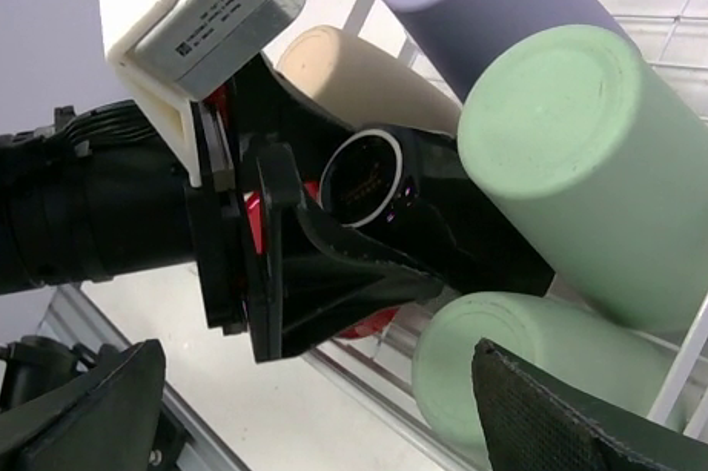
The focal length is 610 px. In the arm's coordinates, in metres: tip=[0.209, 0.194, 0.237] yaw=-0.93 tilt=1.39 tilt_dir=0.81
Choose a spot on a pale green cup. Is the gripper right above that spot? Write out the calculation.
Pale green cup: at (618, 183)
Where the gripper would land: (626, 442)
Offset right in the picture ≈ 0.060 m
Offset up in the picture ≈ 0.046 m
Picture right, in the arm's axes = (cos(yaw), sin(yaw)) = (cos(-0.93), sin(-0.93)) = (0.598, -0.802)
Picture up, in the arm's axes = (-sin(yaw), cos(yaw)) = (0.802, 0.598)
Move = offset right × picture right + offset up × picture up = 0.060 × (0.598, -0.802) + 0.046 × (0.802, 0.598) = (0.073, -0.021) m
Goal = tip + move = (0.209, 0.194) + (0.073, -0.021) = (0.282, 0.173) m
Length of the move = √(0.073² + (-0.021)²) = 0.076 m
Lined up (within 0.02 m)? 0.076 ≥ 0.02, so no
